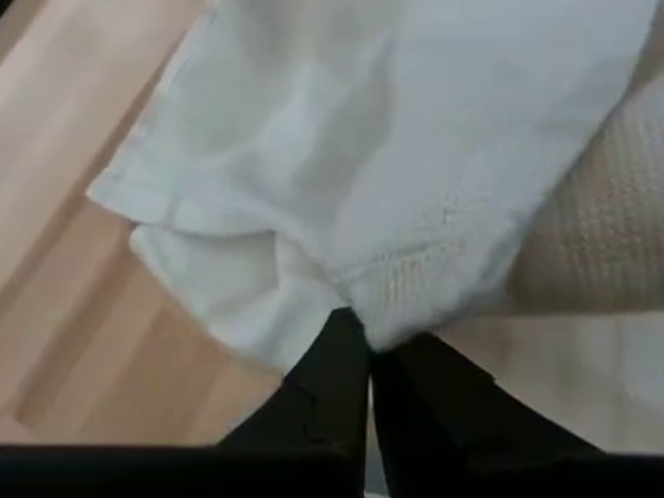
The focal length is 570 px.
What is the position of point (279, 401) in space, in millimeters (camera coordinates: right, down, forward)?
(-6, 18, 68)

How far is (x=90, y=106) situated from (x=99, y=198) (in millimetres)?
62

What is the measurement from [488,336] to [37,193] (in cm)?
24.3

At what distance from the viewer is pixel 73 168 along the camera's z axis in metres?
0.30

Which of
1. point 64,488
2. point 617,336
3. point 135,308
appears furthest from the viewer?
point 135,308

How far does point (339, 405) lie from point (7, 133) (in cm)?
33.2

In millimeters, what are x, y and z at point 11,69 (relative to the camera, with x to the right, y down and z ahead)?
(-200, -111, 340)

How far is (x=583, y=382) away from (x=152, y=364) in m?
0.18

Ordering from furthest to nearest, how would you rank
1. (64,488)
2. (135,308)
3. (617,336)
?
1. (135,308)
2. (617,336)
3. (64,488)

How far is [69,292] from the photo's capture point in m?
0.28

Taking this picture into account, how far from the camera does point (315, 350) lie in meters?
0.08

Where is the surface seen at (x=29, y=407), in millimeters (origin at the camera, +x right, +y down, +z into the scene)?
(-144, 75, 263)

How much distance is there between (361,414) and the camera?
67 millimetres

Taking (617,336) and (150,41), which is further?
(150,41)

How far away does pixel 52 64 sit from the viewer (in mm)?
333

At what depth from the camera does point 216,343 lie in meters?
0.25

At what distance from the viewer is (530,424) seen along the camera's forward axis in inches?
2.52

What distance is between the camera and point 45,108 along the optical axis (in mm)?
322

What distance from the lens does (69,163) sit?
0.995ft

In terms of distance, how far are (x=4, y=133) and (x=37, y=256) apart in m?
0.09

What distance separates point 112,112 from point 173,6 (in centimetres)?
7.2

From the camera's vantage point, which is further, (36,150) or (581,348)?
(36,150)

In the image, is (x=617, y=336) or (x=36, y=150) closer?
(x=617, y=336)
